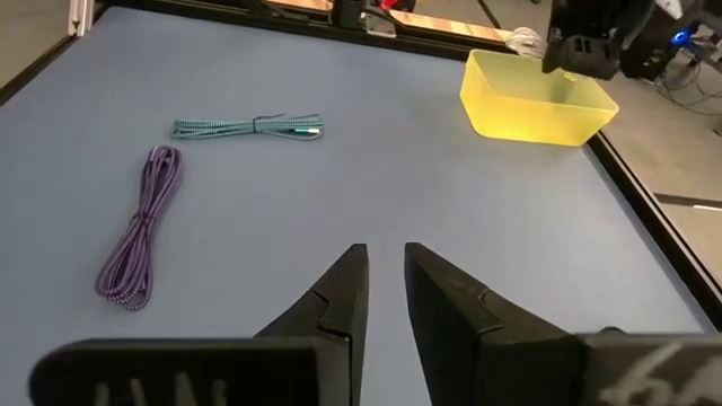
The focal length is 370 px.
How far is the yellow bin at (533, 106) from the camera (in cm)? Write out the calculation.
Real size ≈ 19.6 cm
Edge pixels: (462, 89), (614, 113)
Size in pixels = sqrt((614 - 462)^2 + (113 - 89)^2) = 154 px
Depth = focal length * real size / size in pixels = 370 * 19.6 / 154 = 47.1 cm
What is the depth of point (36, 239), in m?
0.285
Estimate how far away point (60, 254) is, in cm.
28.0
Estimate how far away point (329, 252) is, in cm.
32.6
